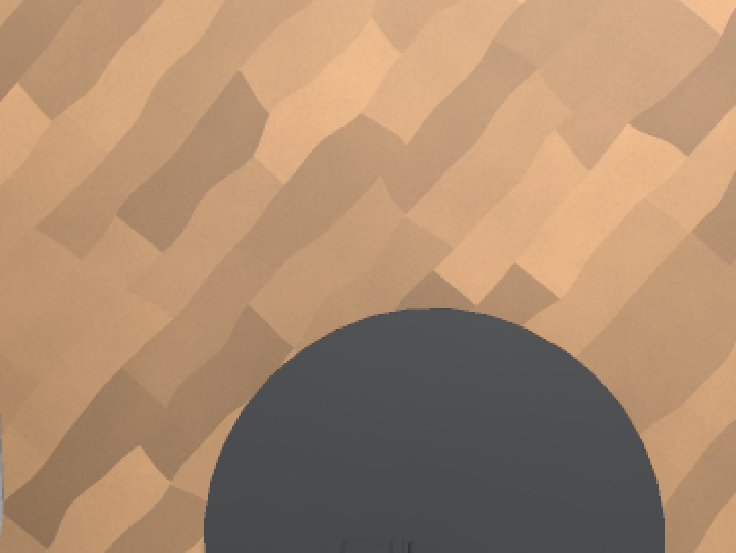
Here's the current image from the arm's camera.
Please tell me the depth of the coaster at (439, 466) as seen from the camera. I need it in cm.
14.8 cm

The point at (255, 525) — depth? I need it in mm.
150 mm

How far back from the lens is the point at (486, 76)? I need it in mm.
150 mm

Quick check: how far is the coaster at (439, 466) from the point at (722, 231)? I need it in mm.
78 mm

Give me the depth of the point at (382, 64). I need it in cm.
15.1 cm

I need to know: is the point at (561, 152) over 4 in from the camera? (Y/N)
Y

